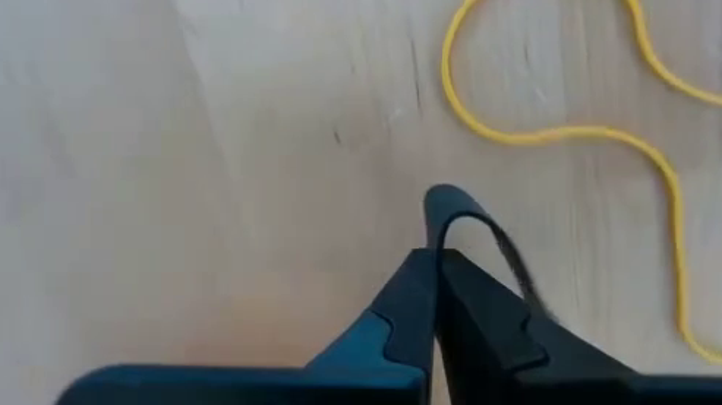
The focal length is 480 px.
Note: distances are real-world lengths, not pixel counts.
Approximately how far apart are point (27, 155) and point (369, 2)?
110 millimetres

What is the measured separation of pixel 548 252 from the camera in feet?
0.422

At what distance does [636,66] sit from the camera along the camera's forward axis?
110 millimetres

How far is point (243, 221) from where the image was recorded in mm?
138

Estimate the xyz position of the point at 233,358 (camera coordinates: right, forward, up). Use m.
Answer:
(-0.041, 0.156, -0.051)

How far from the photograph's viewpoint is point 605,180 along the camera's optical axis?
12.0 cm

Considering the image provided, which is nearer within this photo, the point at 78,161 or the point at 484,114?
the point at 484,114

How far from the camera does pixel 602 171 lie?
0.392ft

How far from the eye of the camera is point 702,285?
0.126 metres

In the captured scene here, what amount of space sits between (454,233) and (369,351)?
7.4 centimetres

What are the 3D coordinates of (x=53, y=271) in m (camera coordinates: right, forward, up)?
(-0.098, 0.154, -0.022)

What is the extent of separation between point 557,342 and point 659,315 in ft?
0.289

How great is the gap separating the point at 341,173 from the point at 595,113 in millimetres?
67

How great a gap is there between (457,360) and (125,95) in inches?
4.34

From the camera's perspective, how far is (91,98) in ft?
0.435

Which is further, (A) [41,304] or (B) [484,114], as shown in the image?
(A) [41,304]

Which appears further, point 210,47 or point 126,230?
point 126,230

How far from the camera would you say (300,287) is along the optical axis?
14.3cm

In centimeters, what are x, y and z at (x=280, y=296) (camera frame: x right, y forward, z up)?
(-2.4, 14.5, -2.8)

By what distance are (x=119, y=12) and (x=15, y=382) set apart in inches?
5.37

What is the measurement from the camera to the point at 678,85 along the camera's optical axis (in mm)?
110
